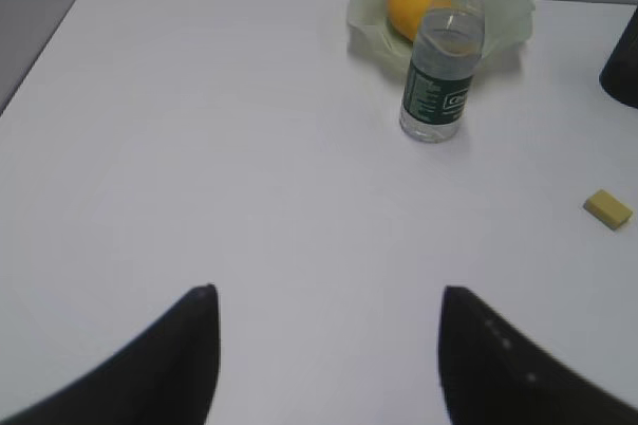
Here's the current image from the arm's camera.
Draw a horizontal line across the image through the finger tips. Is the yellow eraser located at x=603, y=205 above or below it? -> Above.
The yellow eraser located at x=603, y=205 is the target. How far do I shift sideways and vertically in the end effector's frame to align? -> 9.5 inches to the right, 4.1 inches down.
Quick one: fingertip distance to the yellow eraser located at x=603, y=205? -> 16.0 inches.
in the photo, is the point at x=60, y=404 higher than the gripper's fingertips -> No.
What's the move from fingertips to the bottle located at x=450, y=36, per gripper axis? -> 4.2 inches to the right, 1.3 inches up, 13.6 inches forward.
